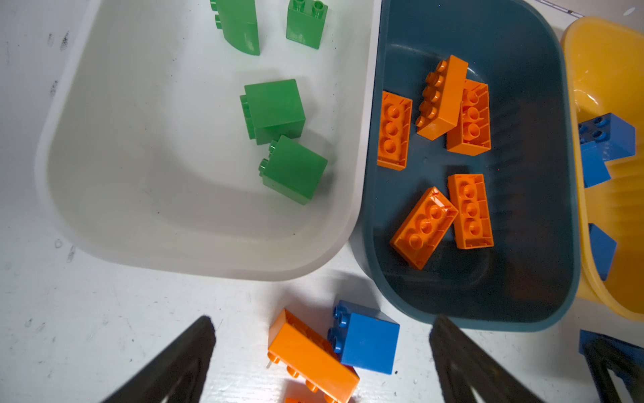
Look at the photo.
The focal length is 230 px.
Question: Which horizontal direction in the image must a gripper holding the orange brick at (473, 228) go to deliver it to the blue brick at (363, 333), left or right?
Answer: left

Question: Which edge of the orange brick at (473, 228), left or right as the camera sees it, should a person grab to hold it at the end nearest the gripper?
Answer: left

